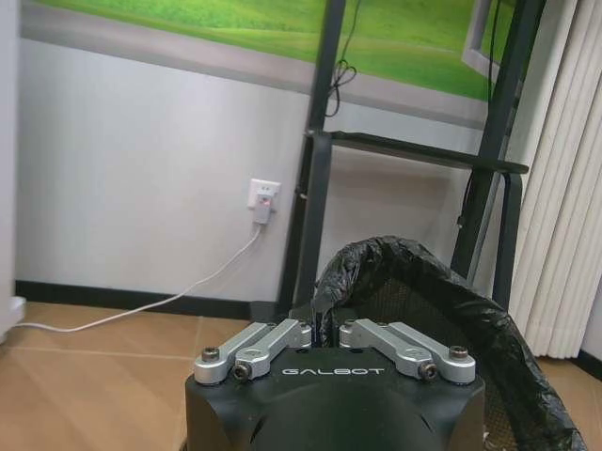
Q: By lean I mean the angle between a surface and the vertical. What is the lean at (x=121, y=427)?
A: 90°.
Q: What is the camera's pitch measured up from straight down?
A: 79°.
